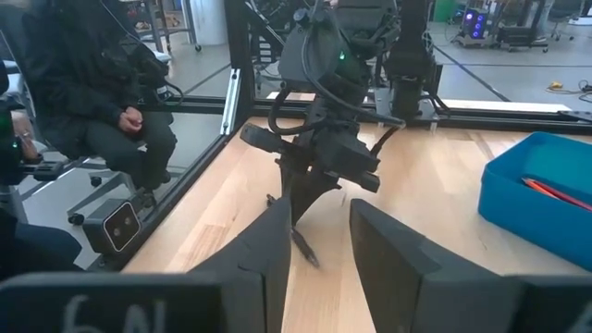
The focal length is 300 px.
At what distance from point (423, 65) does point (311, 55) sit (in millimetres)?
365

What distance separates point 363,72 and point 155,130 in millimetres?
1350

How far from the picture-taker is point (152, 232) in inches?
14.79

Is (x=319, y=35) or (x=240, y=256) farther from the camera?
(x=319, y=35)

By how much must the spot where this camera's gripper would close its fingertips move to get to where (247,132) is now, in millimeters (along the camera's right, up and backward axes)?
(-65, 55, -235)

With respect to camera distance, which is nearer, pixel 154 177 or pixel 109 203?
pixel 109 203

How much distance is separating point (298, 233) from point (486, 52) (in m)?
5.602

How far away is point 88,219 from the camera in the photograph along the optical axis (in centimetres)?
31.2

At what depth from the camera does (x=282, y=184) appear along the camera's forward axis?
1.254ft

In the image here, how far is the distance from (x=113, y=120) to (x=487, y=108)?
1.430 metres

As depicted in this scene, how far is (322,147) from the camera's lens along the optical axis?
1.121 feet

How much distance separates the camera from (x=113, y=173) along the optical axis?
2.003 m

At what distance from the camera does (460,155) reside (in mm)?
530

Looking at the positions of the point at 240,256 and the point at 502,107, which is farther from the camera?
the point at 502,107

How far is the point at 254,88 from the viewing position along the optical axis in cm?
69.2

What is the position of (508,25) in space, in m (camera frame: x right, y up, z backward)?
(3.197, 2.089, -4.437)

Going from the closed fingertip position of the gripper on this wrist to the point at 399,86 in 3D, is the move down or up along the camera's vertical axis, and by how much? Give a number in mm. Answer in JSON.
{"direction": "up", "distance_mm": 180}

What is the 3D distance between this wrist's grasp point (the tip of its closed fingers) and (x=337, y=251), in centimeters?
25.1

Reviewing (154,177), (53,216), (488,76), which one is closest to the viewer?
(154,177)

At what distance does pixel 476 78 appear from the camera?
3.646 m

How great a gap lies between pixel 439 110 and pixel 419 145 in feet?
0.490

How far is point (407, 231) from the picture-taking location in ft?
0.253

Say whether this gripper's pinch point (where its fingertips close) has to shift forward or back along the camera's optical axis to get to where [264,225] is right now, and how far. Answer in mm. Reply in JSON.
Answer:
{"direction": "back", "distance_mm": 30}

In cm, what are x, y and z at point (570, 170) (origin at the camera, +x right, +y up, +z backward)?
(40.1, -0.8, -43.1)

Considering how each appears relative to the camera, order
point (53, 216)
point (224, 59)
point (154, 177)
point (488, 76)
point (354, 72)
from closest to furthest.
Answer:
point (354, 72), point (154, 177), point (53, 216), point (488, 76), point (224, 59)

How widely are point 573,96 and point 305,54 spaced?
3876 mm

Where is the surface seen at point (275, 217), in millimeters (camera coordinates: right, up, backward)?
(-6, -15, -85)
